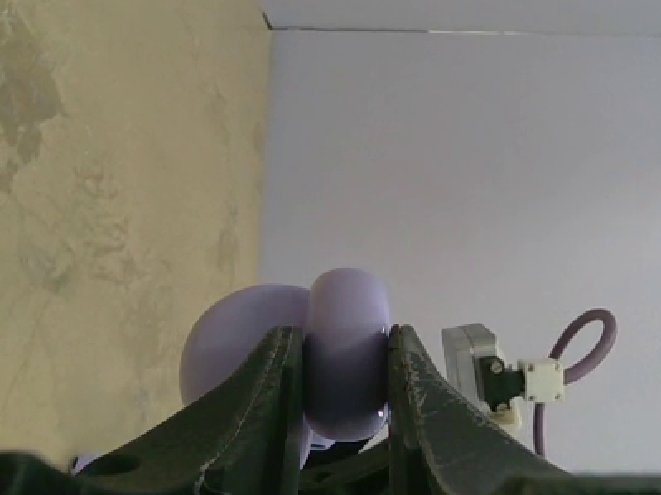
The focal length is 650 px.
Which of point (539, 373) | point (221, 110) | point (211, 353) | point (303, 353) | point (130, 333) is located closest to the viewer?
point (303, 353)

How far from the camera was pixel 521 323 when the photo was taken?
0.792 m

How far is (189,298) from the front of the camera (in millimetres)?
533

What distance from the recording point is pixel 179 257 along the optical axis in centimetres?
50.5

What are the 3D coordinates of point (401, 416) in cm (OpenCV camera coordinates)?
(1.0, 2.4, 9.4)

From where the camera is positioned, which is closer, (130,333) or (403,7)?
(130,333)

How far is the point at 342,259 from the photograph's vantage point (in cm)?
81.6

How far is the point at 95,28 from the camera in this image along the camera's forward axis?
0.350m

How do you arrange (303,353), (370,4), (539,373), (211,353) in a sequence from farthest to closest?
(370,4)
(539,373)
(211,353)
(303,353)

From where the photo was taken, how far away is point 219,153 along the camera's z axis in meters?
0.607

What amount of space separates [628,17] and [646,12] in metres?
0.023

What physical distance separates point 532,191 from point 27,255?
2.149ft

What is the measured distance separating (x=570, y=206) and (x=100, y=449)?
63.7 centimetres

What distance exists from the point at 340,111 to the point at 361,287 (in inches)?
28.38

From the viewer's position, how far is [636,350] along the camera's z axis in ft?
2.562

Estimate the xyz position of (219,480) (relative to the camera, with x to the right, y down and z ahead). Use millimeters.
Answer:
(-11, 24, 67)

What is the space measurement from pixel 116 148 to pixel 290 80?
50.4 centimetres

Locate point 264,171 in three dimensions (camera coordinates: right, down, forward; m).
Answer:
(-0.082, -0.096, 0.818)

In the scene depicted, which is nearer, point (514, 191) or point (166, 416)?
point (166, 416)

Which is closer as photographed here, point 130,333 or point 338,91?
point 130,333

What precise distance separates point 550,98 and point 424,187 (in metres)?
0.208

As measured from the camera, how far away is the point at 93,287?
1.185ft

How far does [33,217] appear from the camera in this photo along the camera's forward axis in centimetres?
29.8
